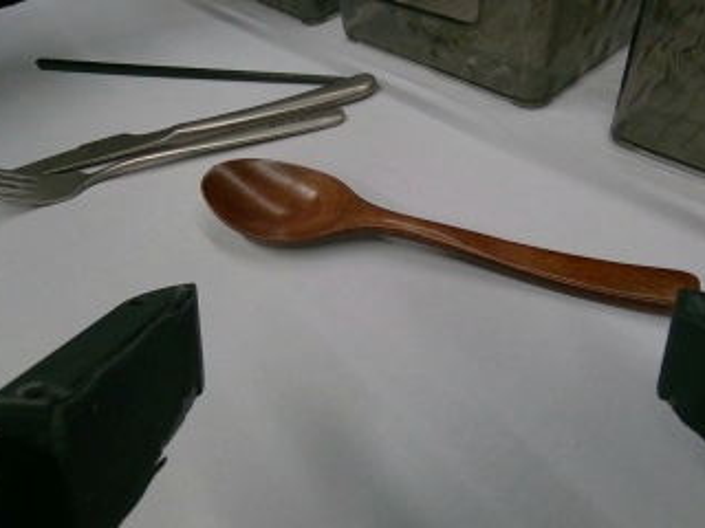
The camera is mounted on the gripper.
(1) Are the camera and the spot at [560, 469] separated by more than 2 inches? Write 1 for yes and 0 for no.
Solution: 1
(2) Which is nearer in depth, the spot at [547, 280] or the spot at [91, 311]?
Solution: The spot at [547, 280]
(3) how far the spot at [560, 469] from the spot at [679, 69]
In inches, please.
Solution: 5.6 inches
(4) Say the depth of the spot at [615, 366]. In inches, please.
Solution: 5.1 inches
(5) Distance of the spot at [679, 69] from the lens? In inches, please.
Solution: 6.3 inches
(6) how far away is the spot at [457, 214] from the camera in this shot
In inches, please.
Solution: 7.2 inches
